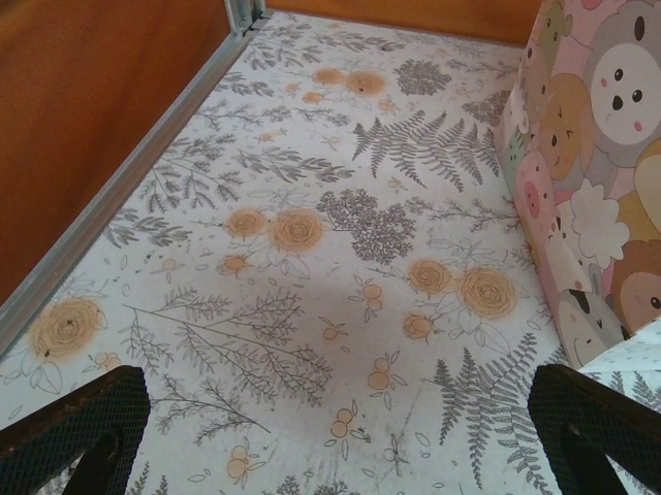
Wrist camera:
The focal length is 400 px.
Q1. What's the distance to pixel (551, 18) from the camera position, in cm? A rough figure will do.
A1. 24

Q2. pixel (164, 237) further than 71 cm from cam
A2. no

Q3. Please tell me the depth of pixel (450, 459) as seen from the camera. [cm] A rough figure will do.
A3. 22

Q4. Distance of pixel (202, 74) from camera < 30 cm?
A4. no

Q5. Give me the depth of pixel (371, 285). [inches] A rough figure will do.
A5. 11

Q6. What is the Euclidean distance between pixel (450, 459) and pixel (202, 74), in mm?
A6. 457

